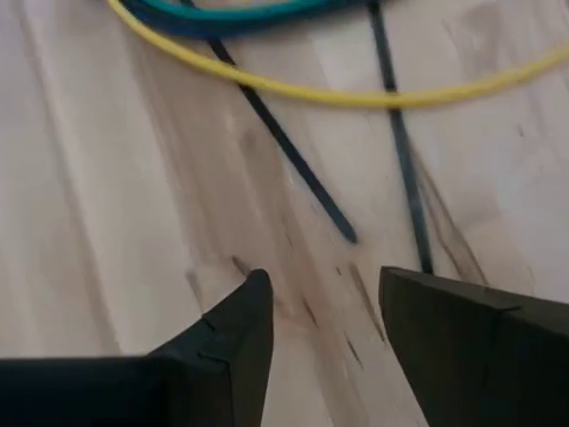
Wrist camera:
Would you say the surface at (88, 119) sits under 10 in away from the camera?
Yes.
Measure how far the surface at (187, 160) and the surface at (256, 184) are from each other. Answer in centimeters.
Approximately 3.5 cm.
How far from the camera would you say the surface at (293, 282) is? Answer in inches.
Approximately 6.3 in.
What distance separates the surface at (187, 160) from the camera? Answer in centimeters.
Approximately 17.4 cm.
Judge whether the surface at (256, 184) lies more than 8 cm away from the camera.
Yes.
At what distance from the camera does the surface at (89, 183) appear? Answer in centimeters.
Approximately 18.7 cm.
